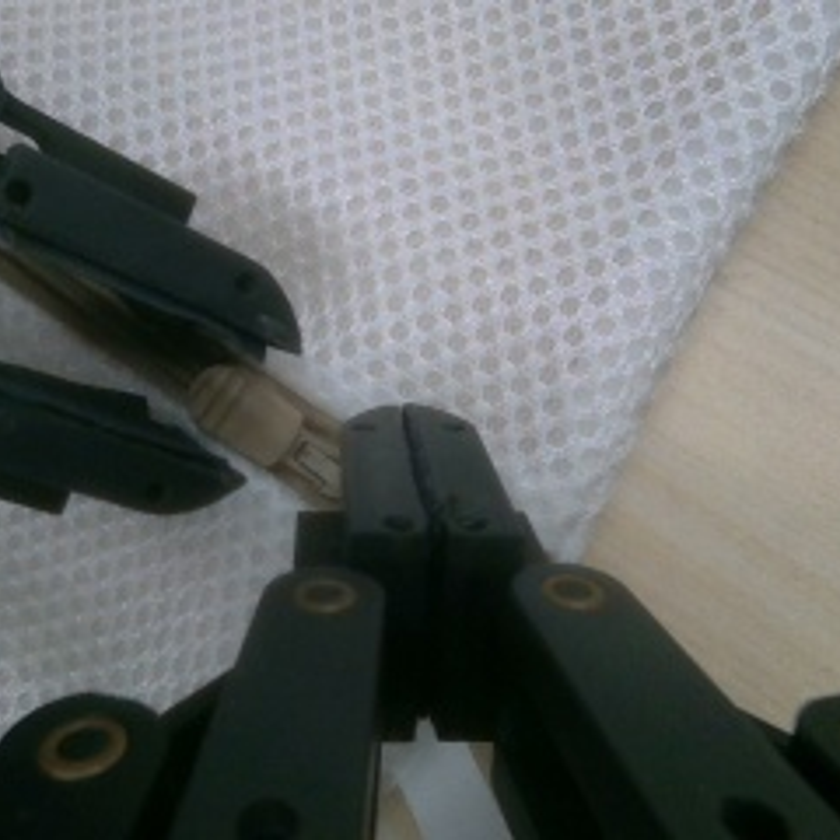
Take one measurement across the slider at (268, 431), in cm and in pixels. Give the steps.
True span: about 1.0 cm
Endpoints: (252, 459), (292, 393)
Span in the image = sqrt((292 - 252)^2 + (459 - 393)^2) = 77 px
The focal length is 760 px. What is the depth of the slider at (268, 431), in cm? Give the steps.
Depth = focal length * true span / span in the image = 760 * 1.0 / 77 = 9.9 cm
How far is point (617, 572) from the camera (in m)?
0.11
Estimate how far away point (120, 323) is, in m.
0.12
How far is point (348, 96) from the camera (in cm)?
12.7
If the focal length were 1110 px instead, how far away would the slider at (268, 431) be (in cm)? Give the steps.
Depth = focal length * true span / span in the image = 1110 * 1.0 / 77 = 14.4 cm
